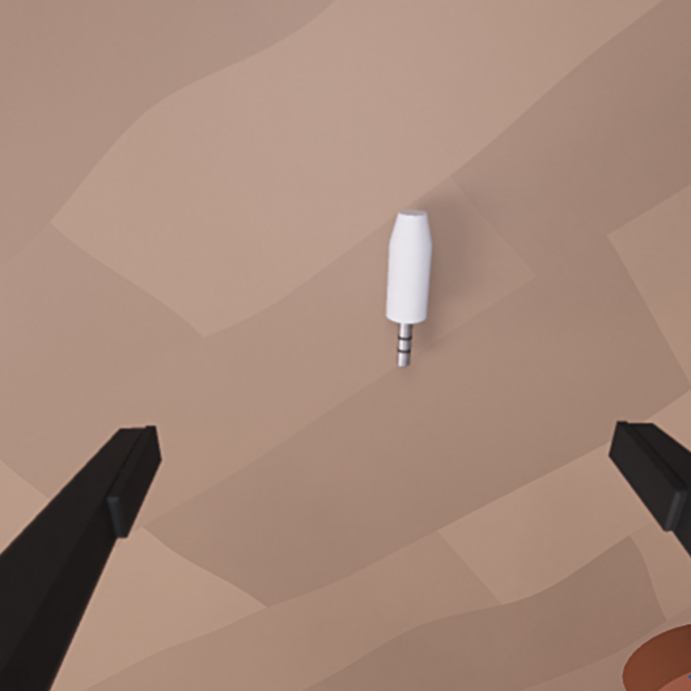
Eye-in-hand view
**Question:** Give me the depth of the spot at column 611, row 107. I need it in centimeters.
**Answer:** 12.1 centimeters

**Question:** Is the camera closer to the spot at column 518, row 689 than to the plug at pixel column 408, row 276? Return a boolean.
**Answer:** false

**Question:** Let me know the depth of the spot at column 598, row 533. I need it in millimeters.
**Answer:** 176 millimeters

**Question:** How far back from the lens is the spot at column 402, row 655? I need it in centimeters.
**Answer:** 20.1 centimeters

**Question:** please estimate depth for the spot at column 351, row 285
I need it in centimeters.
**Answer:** 13.9 centimeters

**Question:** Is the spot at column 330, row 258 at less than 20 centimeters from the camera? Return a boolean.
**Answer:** true

